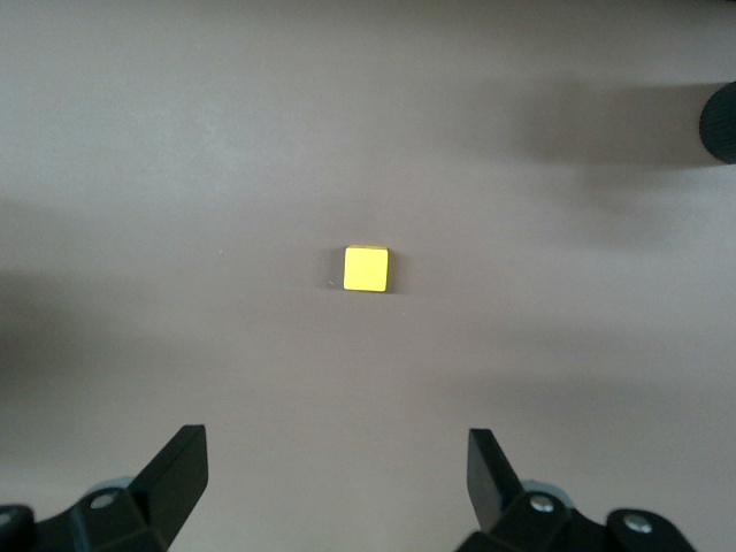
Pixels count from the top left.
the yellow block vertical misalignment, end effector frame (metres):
up: 0.037
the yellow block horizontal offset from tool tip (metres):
right: 0.009
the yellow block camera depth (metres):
0.516
